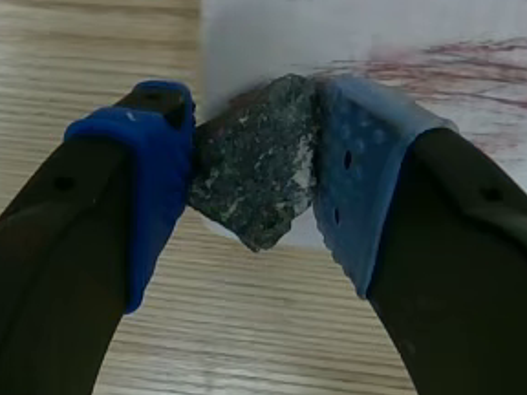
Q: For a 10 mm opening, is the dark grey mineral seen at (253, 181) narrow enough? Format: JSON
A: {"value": false}
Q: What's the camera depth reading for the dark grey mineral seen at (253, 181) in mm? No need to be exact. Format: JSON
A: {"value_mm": 129}
